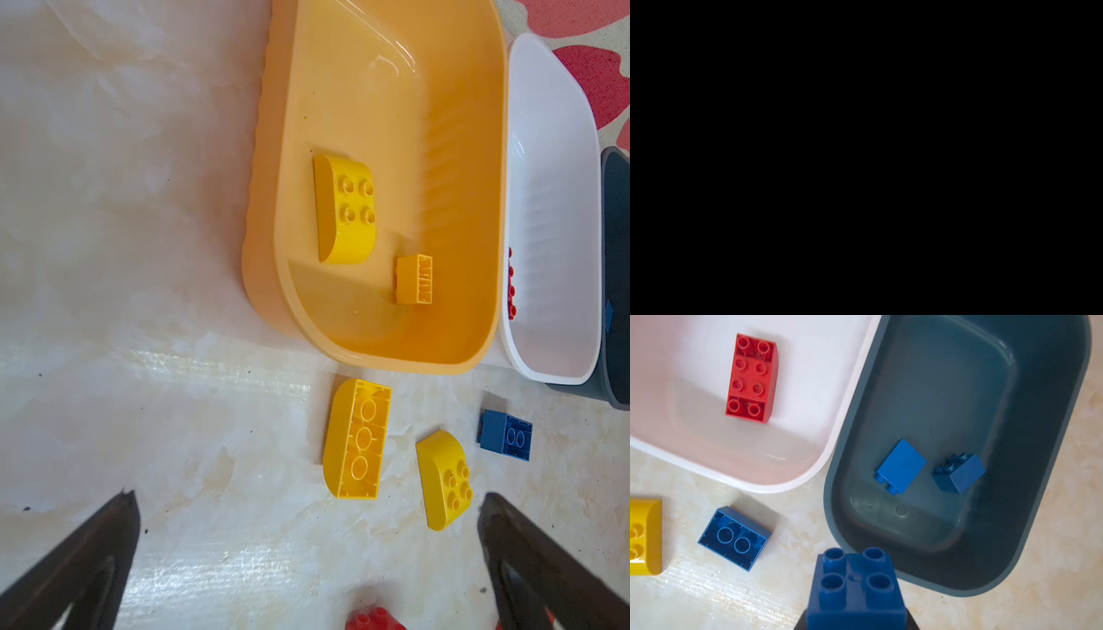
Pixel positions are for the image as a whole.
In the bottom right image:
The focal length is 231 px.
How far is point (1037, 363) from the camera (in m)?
0.215
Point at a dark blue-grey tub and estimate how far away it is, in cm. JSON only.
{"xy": [949, 382], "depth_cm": 23.4}
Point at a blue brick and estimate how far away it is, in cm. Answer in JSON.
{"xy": [901, 465], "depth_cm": 21.5}
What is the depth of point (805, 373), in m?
0.215
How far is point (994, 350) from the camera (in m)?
0.237
